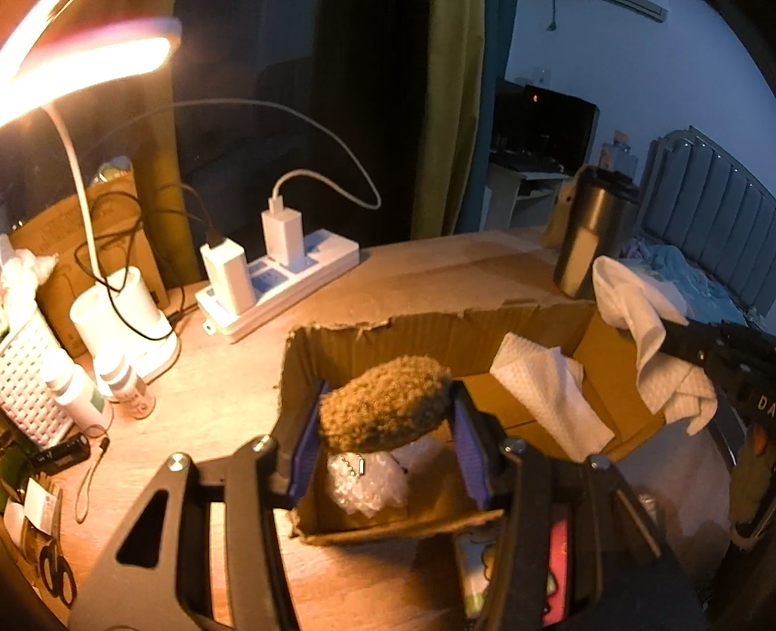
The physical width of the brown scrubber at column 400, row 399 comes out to 3.0 centimeters.
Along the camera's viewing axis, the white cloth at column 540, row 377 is 19.7 centimeters out.
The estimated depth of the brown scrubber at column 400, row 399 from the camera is 9.6 centimeters.
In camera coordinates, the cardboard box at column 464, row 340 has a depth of 21.3 centimeters.
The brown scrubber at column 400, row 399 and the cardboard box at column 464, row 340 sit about 12.9 centimeters from each other.
